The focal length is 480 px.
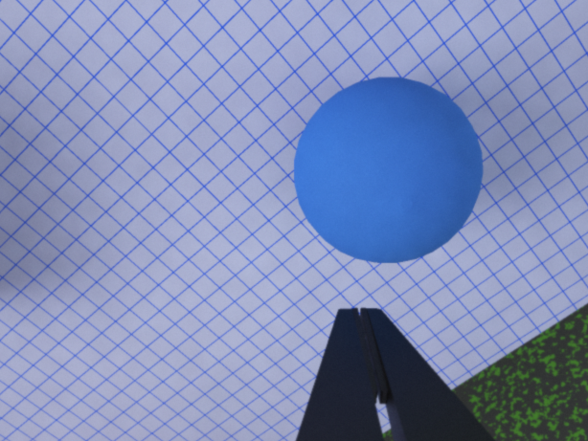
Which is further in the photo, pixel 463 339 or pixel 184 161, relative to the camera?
pixel 463 339

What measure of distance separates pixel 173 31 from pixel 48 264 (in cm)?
12.8

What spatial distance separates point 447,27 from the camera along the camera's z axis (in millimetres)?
195

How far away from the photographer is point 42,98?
0.202m

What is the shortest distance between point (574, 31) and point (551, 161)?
0.055 metres

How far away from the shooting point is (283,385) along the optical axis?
10.41 inches

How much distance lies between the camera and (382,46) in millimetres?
197

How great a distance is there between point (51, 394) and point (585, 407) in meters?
0.459

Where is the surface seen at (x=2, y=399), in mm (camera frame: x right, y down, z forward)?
(-161, 99, 263)

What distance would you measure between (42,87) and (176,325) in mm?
129

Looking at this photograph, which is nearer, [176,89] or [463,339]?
[176,89]

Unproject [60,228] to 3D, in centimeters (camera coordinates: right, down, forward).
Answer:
(-11.0, 0.4, 22.5)

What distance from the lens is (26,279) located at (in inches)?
9.26

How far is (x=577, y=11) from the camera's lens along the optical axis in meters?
0.194

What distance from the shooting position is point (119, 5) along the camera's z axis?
18.9 centimetres

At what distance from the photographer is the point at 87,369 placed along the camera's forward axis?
0.257 meters

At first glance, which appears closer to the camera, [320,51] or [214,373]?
[320,51]

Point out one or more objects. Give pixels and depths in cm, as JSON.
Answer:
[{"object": "ball", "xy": [388, 169], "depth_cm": 14.8}]
